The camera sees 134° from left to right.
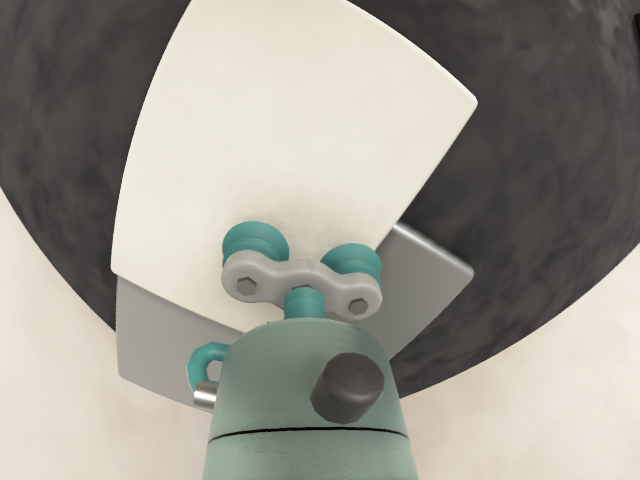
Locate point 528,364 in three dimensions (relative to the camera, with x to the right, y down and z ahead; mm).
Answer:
(1233, 736, 1169)

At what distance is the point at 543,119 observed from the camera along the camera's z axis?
0.15 m

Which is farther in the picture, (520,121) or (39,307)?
(39,307)

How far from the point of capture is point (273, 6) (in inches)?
3.67

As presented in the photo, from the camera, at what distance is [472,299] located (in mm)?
233

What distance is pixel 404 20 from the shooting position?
0.391 ft

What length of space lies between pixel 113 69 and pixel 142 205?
98 millimetres

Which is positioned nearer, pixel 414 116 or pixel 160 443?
pixel 414 116

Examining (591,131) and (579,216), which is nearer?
(591,131)

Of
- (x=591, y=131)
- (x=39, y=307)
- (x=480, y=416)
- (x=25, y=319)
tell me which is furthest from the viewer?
(x=480, y=416)

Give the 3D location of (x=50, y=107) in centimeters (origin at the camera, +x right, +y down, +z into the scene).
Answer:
(-20.8, -10.2, 11.9)

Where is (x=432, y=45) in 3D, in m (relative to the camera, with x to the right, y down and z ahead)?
(0.068, -0.118, 0.127)

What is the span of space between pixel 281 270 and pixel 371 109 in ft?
0.29

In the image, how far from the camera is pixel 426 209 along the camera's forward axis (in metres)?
0.18

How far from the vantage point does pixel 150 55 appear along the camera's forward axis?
119 millimetres

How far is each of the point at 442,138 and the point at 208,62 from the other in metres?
0.13

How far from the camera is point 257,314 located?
0.604 feet

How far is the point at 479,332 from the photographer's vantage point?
0.26m

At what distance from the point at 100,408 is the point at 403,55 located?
95.8cm

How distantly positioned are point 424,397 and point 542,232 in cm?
161.5

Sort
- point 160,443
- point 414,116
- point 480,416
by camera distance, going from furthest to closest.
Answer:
point 480,416 → point 160,443 → point 414,116

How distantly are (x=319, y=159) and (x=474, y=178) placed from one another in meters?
0.12

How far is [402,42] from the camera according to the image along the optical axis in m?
0.10
